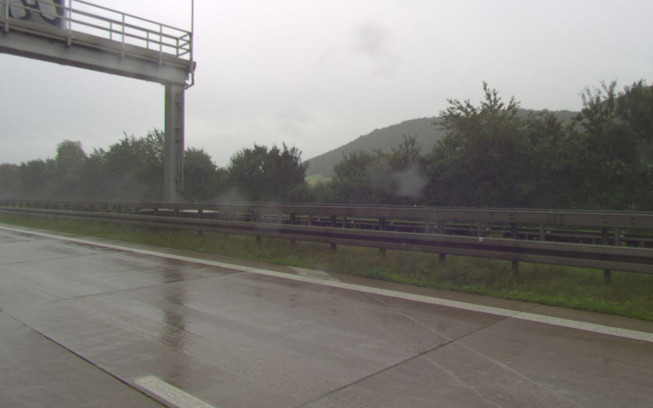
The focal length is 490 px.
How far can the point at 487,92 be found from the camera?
3128cm

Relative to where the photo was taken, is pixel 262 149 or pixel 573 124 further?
pixel 262 149

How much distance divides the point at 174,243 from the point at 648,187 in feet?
85.4

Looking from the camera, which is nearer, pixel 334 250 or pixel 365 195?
pixel 334 250

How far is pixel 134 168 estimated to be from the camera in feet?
237

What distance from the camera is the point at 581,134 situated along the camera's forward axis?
31.9 meters

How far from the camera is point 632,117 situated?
1065 inches

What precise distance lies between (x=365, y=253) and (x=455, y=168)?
2631cm

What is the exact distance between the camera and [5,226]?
24051 millimetres

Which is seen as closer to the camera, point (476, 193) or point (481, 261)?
point (481, 261)

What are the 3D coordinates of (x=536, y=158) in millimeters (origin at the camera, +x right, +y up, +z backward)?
(13744, 2880, -31077)

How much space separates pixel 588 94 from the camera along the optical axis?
28.8 m

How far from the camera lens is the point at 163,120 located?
17159 mm

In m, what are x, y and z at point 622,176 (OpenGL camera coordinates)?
(17.54, 1.54, -27.93)

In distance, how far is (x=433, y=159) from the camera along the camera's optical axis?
3712 cm

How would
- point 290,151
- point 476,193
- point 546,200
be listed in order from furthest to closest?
point 290,151
point 476,193
point 546,200

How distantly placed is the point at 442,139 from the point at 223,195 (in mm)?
28917

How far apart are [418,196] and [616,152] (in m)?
13.9

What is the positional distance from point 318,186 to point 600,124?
25135mm

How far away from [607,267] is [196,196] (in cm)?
5933

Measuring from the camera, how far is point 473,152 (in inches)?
1438

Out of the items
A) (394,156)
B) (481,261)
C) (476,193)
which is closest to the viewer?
(481,261)

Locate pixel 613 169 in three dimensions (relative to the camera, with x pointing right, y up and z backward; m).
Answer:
(16.81, 1.91, -27.61)
